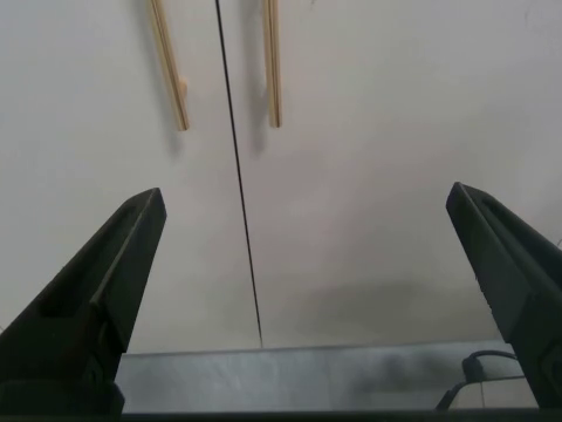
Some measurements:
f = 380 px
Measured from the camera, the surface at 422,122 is 35 cm away.
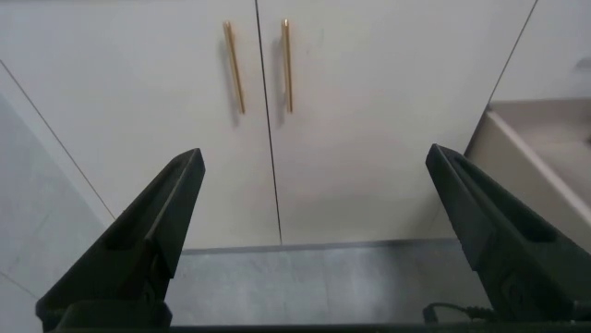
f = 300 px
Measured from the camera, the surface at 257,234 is 82 cm away.
